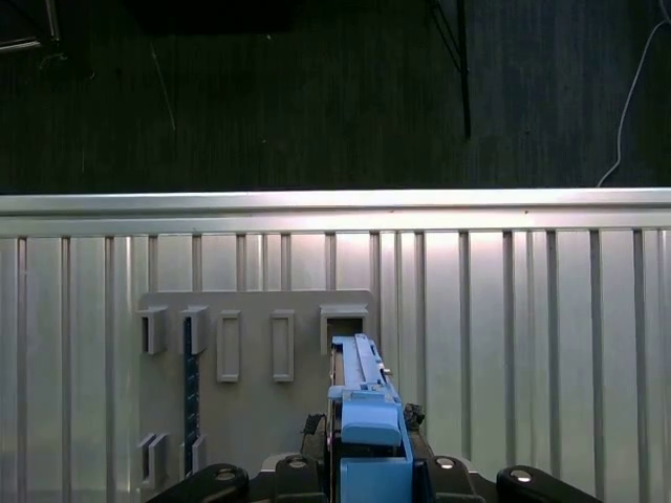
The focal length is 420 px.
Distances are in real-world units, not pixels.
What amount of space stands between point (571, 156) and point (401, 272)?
1.05m

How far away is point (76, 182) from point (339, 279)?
111.9 cm

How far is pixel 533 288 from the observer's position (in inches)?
14.50

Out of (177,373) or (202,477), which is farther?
(177,373)

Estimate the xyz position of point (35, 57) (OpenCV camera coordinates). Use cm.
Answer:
(-86.6, -57.4, 118.1)

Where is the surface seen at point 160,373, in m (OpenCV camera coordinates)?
(-0.152, 0.102, 0.359)

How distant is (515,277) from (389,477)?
11.63 inches

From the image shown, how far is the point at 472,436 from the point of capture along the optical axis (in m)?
0.37

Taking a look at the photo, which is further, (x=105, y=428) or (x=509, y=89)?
(x=509, y=89)

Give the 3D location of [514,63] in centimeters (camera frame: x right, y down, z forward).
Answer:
(51.1, -55.2, 117.6)

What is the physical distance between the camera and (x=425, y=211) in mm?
369

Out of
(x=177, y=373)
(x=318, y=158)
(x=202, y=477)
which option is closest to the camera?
(x=202, y=477)

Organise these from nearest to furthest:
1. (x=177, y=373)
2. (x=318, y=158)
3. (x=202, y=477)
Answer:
(x=202, y=477) < (x=177, y=373) < (x=318, y=158)

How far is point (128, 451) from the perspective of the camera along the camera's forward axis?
0.36m

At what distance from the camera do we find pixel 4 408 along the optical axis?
0.36 meters

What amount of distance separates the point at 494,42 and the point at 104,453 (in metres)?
1.31

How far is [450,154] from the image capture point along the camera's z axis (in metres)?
1.17

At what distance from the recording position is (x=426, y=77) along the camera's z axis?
1.17 m

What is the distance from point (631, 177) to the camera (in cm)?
116.4

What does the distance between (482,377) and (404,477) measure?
11.06 inches

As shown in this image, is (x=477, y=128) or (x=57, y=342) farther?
(x=477, y=128)

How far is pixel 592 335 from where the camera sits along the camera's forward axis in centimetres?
36.8

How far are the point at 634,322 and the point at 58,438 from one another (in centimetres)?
52.6
